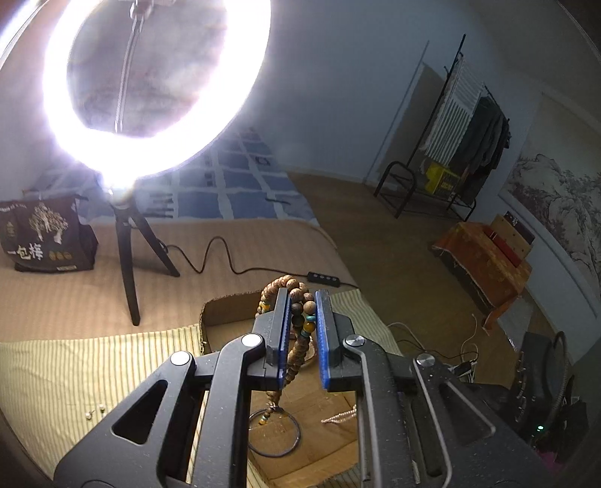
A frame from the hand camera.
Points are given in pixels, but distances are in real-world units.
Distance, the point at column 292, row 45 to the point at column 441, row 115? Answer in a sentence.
A straight line from the point at column 292, row 45 to the point at column 441, row 115 would be 47.4 inches long.
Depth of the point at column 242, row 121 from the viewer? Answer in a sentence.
In this image, the depth of the point at column 242, row 121 is roughly 54.3 inches.
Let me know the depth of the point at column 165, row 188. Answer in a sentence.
The point at column 165, row 188 appears at a camera distance of 22.2 inches.
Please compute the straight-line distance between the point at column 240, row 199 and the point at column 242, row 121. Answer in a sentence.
The distance from the point at column 240, row 199 to the point at column 242, row 121 is 40.5 inches.
